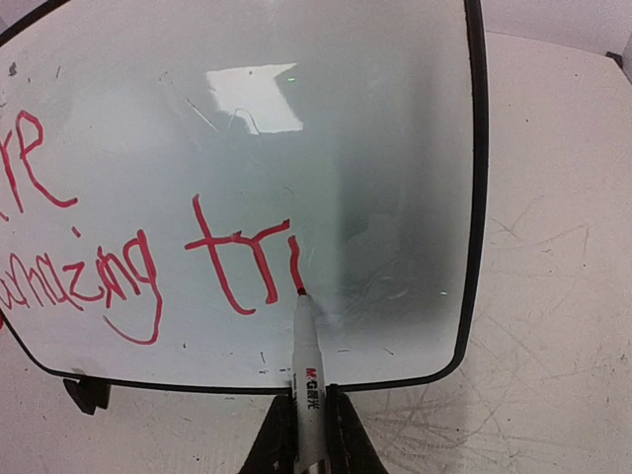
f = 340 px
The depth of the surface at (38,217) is 13.3 cm.
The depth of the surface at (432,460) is 16.1 cm.
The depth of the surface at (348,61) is 9.6 cm.
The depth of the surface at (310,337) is 11.4 cm.
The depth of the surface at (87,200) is 12.7 cm.
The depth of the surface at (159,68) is 10.0 cm.
